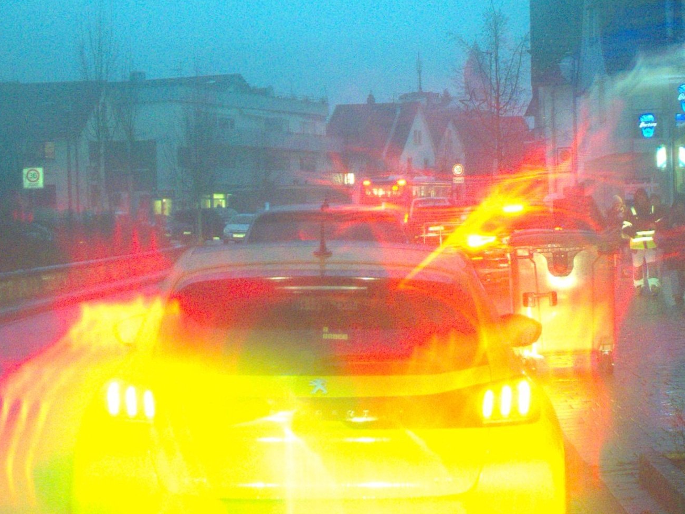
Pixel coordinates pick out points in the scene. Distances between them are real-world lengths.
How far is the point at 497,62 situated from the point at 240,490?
31.1 m

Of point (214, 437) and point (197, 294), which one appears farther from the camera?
point (197, 294)

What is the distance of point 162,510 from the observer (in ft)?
18.7

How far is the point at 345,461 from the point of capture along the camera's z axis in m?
5.67

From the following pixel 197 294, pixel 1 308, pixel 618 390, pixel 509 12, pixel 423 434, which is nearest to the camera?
pixel 423 434

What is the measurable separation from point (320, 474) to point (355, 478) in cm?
11

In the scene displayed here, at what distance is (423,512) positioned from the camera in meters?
5.71

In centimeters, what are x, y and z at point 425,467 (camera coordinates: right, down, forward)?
(26, 66, 567)

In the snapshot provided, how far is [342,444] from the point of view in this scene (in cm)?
569

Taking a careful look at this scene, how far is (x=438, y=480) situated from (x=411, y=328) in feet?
1.59

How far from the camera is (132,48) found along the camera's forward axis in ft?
146

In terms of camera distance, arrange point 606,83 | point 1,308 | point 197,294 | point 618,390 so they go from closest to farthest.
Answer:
point 197,294 < point 618,390 < point 1,308 < point 606,83

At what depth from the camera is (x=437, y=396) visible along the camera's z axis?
5.75 meters

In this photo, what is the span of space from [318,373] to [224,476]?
440 mm

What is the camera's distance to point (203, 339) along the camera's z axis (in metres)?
5.89

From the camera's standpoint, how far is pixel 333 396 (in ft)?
18.6

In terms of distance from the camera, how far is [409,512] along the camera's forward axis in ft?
18.7

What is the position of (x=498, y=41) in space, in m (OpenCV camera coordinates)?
(3.18, -4.35, 36.43)

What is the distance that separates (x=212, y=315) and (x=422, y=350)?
31.0 inches

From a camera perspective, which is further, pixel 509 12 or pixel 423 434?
pixel 509 12

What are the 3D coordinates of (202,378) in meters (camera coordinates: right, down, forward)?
(-0.45, 0.39, 5.76)

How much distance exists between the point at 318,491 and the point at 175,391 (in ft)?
1.87
